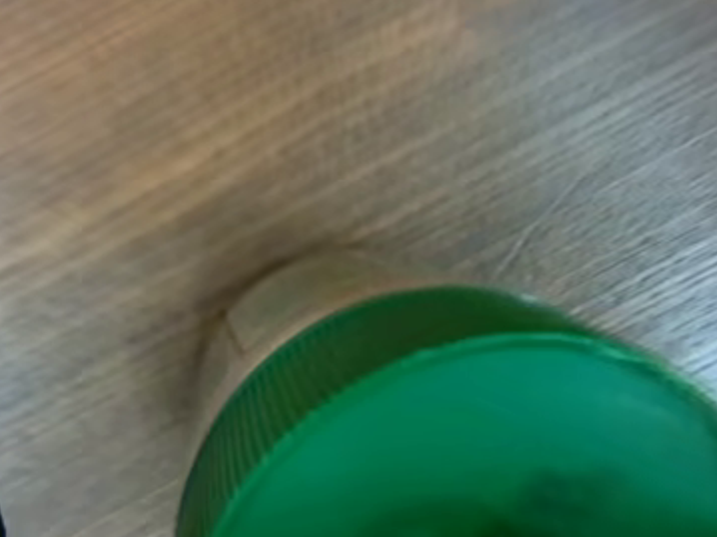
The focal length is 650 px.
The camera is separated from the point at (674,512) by 63 mm.
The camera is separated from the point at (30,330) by 131 mm.
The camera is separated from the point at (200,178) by 134 mm.
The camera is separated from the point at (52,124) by 128 mm.
